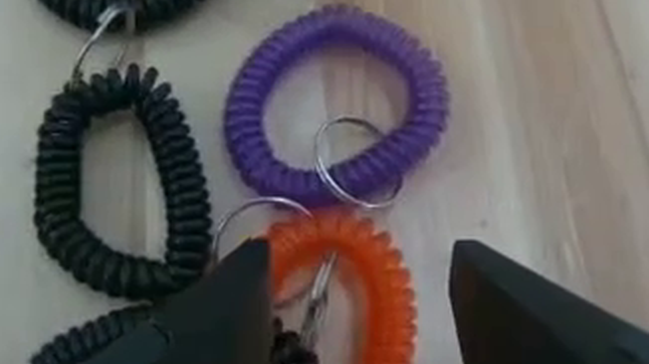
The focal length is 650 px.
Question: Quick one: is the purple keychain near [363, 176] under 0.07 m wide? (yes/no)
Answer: yes

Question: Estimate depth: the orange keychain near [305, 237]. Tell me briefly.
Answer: The depth is 0.141 m.

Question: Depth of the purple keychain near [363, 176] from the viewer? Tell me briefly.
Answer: It's 0.148 m away.

